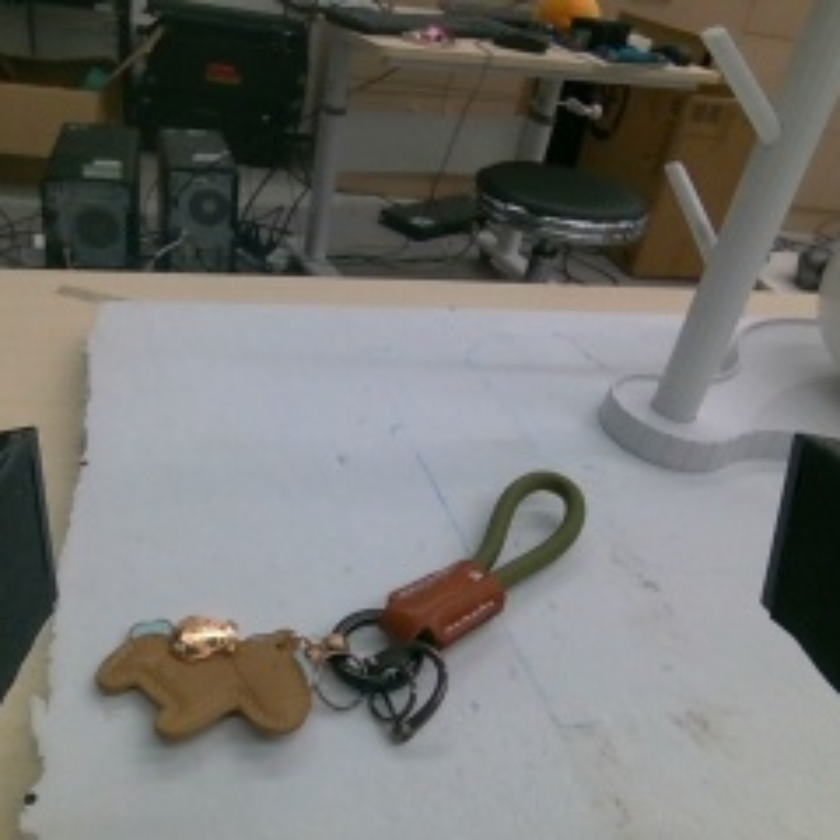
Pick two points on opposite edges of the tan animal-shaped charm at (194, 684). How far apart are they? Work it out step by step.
Physical size ~ 5.5 cm
Opposite edges: (100, 687), (306, 682)
Size in pixels = sqrt((306 - 100)**2 + (687 - 682)**2) = 206 px
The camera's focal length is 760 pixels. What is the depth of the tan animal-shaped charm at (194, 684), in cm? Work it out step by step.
Distance = focal length * physical size / size in pixels = 760 * 5.5 / 206 = 20.3 cm
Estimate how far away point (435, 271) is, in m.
2.148
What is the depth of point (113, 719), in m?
0.197
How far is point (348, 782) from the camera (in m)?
0.191
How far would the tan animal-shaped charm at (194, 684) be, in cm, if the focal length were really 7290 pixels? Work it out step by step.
Distance = focal length * physical size / size in pixels = 7290 * 5.5 / 206 = 194.6 cm
